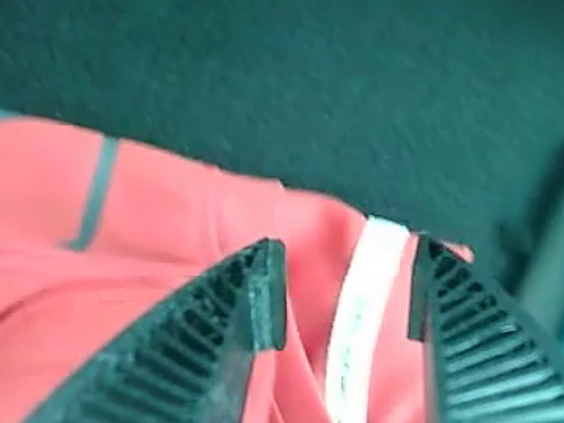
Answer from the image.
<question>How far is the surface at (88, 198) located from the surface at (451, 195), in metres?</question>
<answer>0.103 metres</answer>
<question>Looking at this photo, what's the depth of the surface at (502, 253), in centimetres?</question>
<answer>21.1 centimetres</answer>
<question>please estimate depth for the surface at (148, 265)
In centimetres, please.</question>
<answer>18.7 centimetres</answer>
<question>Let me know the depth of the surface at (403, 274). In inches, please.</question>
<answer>7.3 inches</answer>
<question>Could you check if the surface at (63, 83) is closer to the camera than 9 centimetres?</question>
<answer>No</answer>
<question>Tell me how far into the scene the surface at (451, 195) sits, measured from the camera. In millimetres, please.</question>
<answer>210 millimetres</answer>
